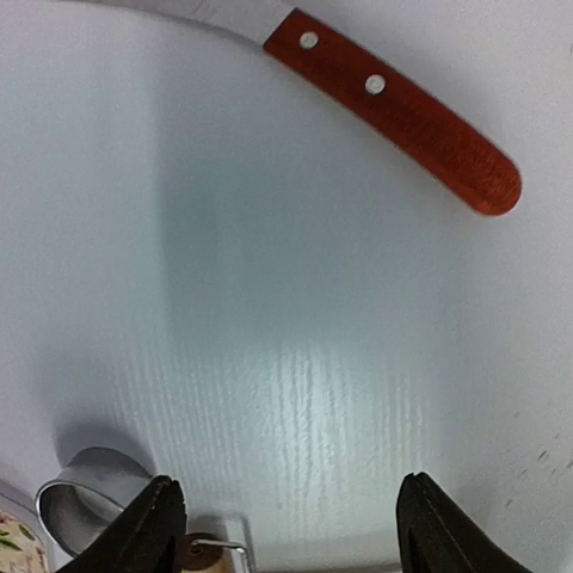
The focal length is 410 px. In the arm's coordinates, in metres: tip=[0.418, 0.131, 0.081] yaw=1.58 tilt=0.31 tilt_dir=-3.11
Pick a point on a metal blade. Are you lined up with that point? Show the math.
Metal blade: pixel (253, 20)
Spot straight below the gripper: (301, 375)
Offset right in the image ≈ -0.019 m
Offset up in the image ≈ 0.155 m
Image right, in the arm's axes = (cos(yaw), sin(yaw)) = (cos(1.58), sin(1.58)) = (-0.009, 1.000)
Image up, in the arm's axes = (-sin(yaw), cos(yaw)) = (-1.000, -0.009)
Move = offset right × image right + offset up × image up = -0.019 × (-0.009, 1.000) + 0.155 × (-1.000, -0.009) = (-0.155, -0.020) m
New position = tip + move = (0.418, 0.131) + (-0.155, -0.020) = (0.263, 0.111) m
Distance to move = √((-0.155)² + (-0.020)²) = 0.156 m
Lined up (within 0.02 m)? 0.156 ≥ 0.02, so no
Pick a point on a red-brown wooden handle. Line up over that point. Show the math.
Red-brown wooden handle: pixel (429, 131)
Spot straight below the gripper: (301, 375)
Offset right in the image ≈ 0.049 m
Offset up in the image ≈ 0.101 m
Image right, in the arm's axes = (cos(yaw), sin(yaw)) = (cos(1.58), sin(1.58)) = (-0.009, 1.000)
Image up, in the arm's axes = (-sin(yaw), cos(yaw)) = (-1.000, -0.009)
Move = offset right × image right + offset up × image up = 0.049 × (-0.009, 1.000) + 0.101 × (-1.000, -0.009) = (-0.101, 0.048) m
New position = tip + move = (0.418, 0.131) + (-0.101, 0.048) = (0.317, 0.179) m
Distance to move = √((-0.101)² + 0.048²) = 0.112 m
Lined up before moving (within 0.02 m)? 0.112 ≥ 0.02, so no
